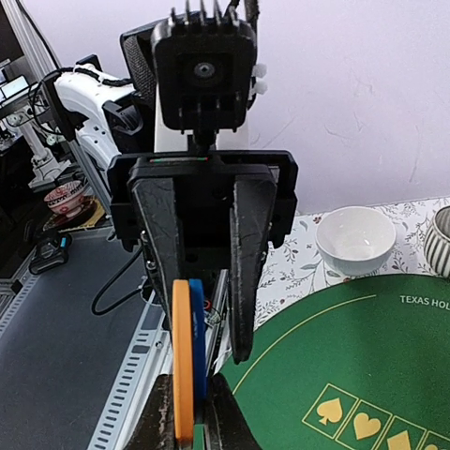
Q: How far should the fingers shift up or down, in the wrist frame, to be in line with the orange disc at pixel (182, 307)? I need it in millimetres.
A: Up by 33 millimetres
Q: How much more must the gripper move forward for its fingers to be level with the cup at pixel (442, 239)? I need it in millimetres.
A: 218 millimetres
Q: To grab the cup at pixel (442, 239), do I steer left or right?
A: Right
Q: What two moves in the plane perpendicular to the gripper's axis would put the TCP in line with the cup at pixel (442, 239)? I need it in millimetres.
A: Right by 330 millimetres and down by 69 millimetres
